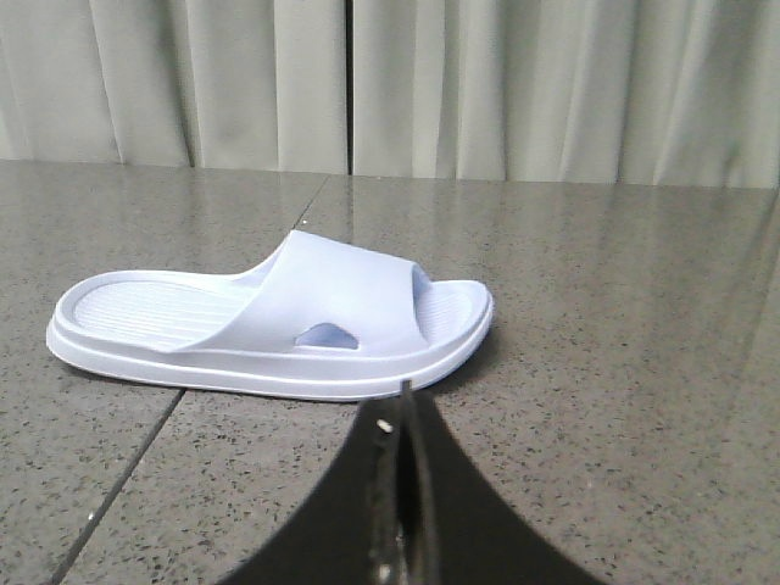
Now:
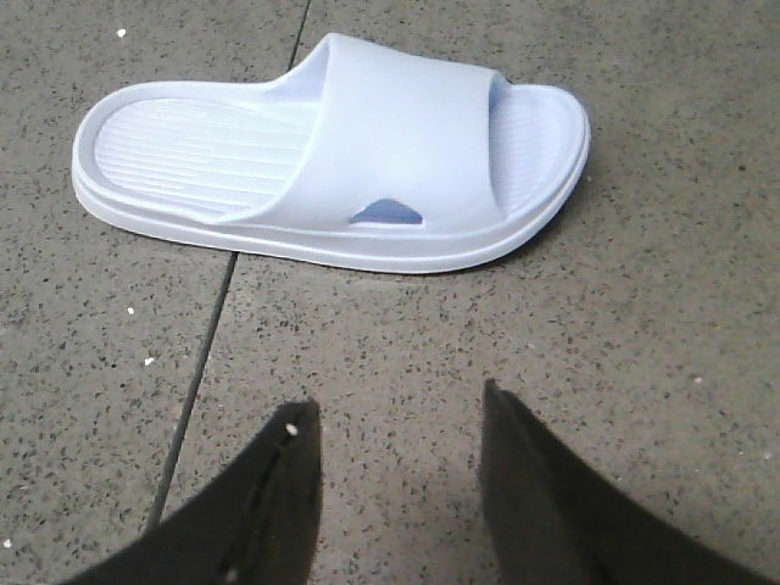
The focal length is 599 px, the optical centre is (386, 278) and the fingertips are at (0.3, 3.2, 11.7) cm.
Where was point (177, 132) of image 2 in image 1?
[150, 301]
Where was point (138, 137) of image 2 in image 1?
[115, 304]
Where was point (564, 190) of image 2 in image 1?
[478, 332]
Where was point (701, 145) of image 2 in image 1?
[589, 332]
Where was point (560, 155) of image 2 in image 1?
[471, 312]
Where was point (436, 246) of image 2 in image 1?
[371, 367]
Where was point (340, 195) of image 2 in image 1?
[286, 317]
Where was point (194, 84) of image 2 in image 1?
[171, 273]
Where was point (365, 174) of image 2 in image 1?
[309, 303]
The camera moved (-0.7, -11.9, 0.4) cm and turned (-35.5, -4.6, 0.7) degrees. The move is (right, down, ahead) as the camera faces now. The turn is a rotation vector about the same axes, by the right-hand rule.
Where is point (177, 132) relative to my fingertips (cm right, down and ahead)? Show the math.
In image 1: (150, 301)
Lens distortion: small
With the camera's turn undone = (150, 301) rotated by (35.5, 4.6, -0.7) degrees = (164, -106)
Parallax in y = -106 - 132 = -238 px
Pixels from centre = -106 - 278 = -384 px
Depth = (focal length * move down - pixels from centre * move ahead) / parallax = (599 * (-11.9) - (-384) * 0.4) / (-238) = (-7128.1 - (-153.6)) / (-238) = -6974.5 / (-238) = 29.3 cm
Right of the camera = (x - centre x) * depth / focal length = (177 - 386) * 29.3 / 599 = -10.2 cm
Down from the camera = (y - centre y) * depth / focal length = (132 - 278) * 29.3 / 599 = -7.1 cm
Offset = (right, down, depth) - fingertips = (-10.2, -7.1, 29.3) - (0.3, 3.2, 11.7) = (-10.5, -10.3, 17.6) cm
Between the fingers? no
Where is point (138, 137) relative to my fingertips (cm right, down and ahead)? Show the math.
In image 1: (115, 304)
Lens distortion: small
With the camera's turn undone = (115, 304) rotated by (35.5, 4.6, -0.7) degrees = (126, -100)
Parallax in y = -100 - 137 = -237 px
Pixels from centre = -100 - 278 = -378 px
Depth = (focal length * move down - pixels from centre * move ahead) / parallax = (599 * (-11.9) - (-378) * 0.4) / (-237) = (-7128.1 - (-151.2)) / (-237) = -6976.9 / (-237) = 29.4 cm
Right of the camera = (x - centre x) * depth / focal length = (138 - 386) * 29.4 / 599 = -12.2 cm
Down from the camera = (y - centre y) * depth / focal length = (137 - 278) * 29.4 / 599 = -6.9 cm
Offset = (right, down, depth) - fingertips = (-12.2, -6.9, 29.4) - (0.3, 3.2, 11.7) = (-12.5, -10.1, 17.7) cm
Between the fingers? no
